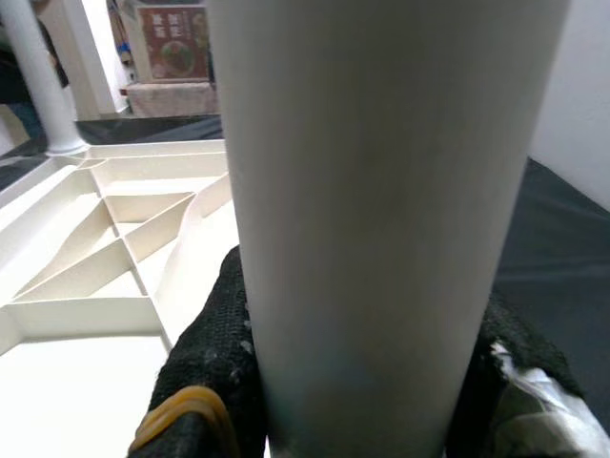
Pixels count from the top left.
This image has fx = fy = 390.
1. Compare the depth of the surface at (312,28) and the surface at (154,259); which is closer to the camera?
the surface at (312,28)
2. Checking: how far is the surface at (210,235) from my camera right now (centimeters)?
36.9 cm
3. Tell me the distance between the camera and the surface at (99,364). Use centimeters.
25.5 cm
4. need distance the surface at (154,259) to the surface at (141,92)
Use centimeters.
81.9 cm
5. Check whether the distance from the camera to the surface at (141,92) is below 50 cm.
no
